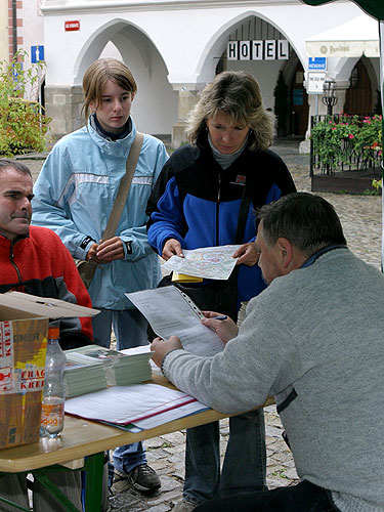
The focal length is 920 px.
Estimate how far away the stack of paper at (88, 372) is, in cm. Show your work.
Edges: (86, 346), (86, 394)
True span ≈ 14.8 cm
Apparent span = 394 - 346 = 48 px
Distance from the camera = focal length * true span / apparent span = 920 * 14.8 / 48 = 283.7 cm
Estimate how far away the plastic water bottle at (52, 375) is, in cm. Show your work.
Edges: (57, 326), (51, 438)
True span ≈ 30.3 cm
Apparent span = sqrt((57 - 51)^2 + (438 - 326)^2) = 112 px
Distance from the camera = focal length * true span / apparent span = 920 * 30.3 / 112 = 248.9 cm
